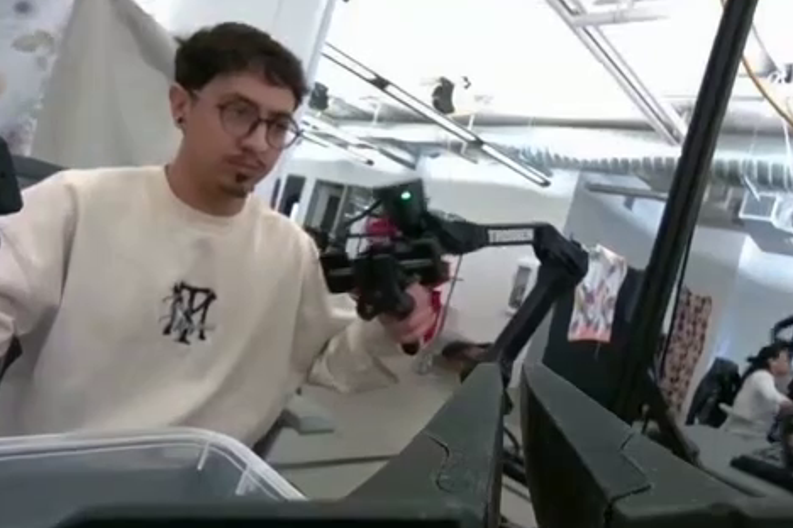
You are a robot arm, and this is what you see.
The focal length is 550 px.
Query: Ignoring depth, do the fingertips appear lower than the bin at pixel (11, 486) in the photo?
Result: No.
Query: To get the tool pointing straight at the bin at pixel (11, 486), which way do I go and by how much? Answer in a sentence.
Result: Before approaching the bin, the arm must first move 22.7 cm left and 12.5 cm down.
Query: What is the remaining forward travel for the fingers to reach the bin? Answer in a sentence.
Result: Ignoring sideways offset, the bin is ahead of the fingertips along the tool axis by 11.5 cm.
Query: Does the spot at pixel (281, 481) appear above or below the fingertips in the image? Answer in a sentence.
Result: The spot at pixel (281, 481) appears below the fingertips in the image.
